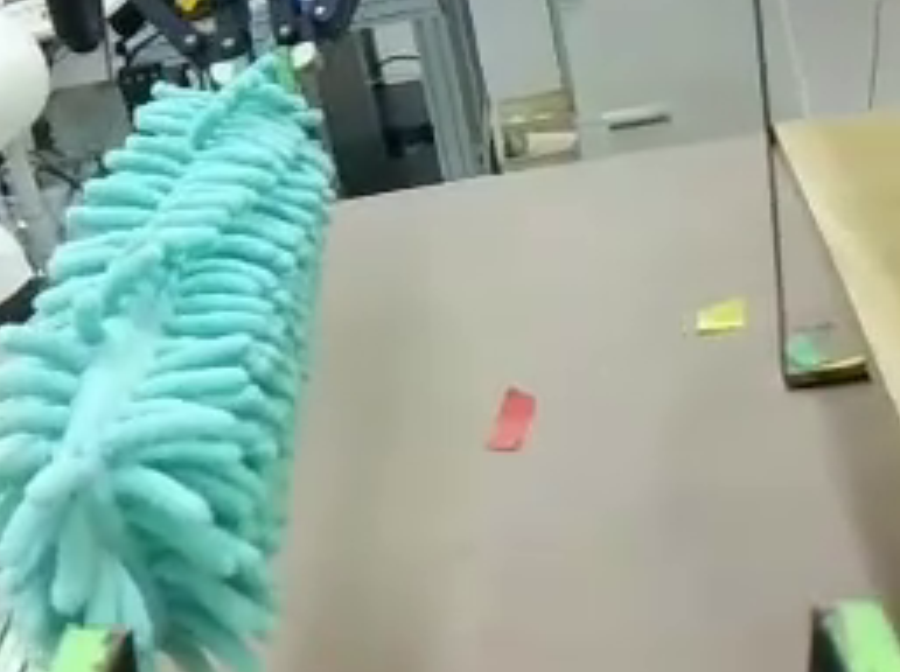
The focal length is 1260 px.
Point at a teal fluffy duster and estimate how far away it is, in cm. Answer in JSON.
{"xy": [138, 425], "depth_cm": 27.3}
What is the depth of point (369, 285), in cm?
93.4
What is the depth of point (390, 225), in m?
1.018
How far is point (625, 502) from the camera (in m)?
0.653
